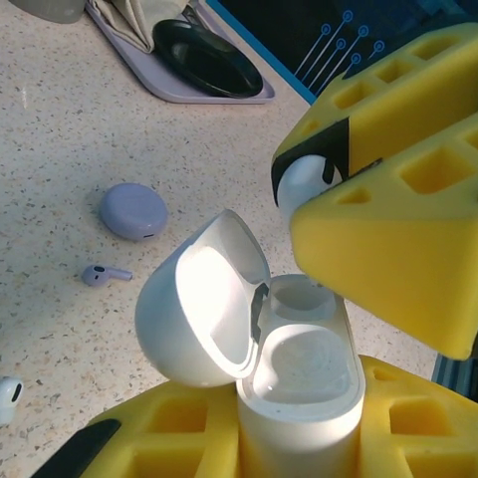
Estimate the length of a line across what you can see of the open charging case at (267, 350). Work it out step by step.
Physical size ≈ 4.1 cm
Edges: (167, 257), (353, 430)
Size in pixels = √((353 - 167)² + (430 - 257)²) = 254 px
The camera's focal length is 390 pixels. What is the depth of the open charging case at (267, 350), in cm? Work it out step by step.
Depth = focal length · physical size / size in pixels = 390 · 4.1 / 254 = 6.3 cm
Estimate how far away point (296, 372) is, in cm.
6.7
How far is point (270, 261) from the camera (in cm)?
37.0
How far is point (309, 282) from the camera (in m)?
0.095
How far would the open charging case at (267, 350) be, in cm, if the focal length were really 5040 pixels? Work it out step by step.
Depth = focal length · physical size / size in pixels = 5040 · 4.1 / 254 = 81.4 cm
